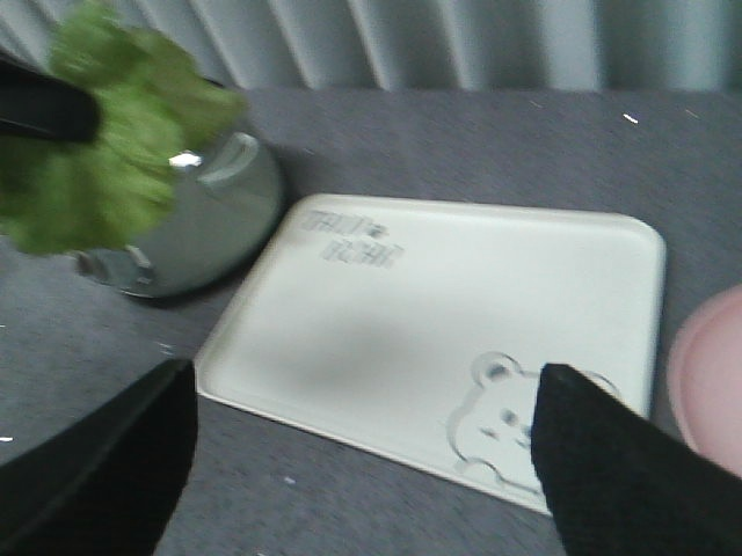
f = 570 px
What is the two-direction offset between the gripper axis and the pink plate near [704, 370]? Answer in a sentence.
You'd move 0.229 m to the right and 0.142 m down.
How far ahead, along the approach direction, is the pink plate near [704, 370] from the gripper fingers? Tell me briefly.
0.240 m in the pointing direction.
